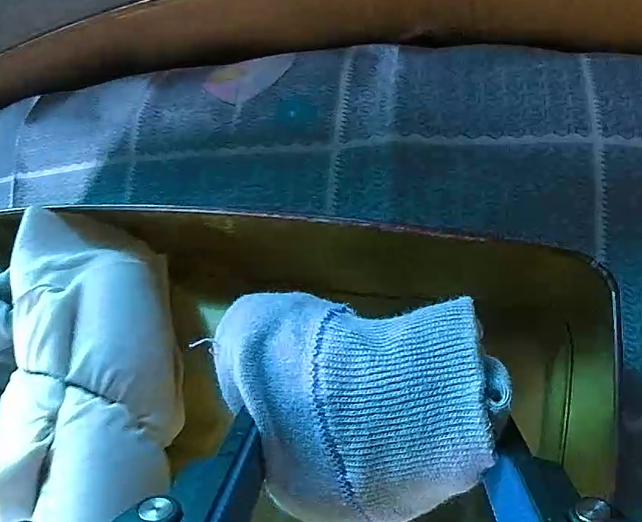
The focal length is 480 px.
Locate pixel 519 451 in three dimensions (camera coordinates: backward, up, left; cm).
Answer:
(-8.7, -3.9, -4.1)

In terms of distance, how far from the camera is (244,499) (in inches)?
3.31

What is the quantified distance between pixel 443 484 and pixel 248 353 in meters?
0.051

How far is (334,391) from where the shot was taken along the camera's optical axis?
9.6 centimetres

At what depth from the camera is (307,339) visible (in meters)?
0.103

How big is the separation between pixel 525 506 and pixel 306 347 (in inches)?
2.18

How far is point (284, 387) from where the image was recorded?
9.9 cm

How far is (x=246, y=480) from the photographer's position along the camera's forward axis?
0.086m

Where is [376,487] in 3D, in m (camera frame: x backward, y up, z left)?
(-0.094, -0.048, -0.011)

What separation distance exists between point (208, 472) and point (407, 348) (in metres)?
0.048

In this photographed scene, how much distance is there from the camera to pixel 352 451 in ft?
0.306

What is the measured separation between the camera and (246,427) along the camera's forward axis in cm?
9.7

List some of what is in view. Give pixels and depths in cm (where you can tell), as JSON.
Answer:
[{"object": "rolled pale grey sock", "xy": [369, 408], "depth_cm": 9.4}, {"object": "cream padded garment", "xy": [81, 362]}]

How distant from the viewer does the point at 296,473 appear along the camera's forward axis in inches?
3.81
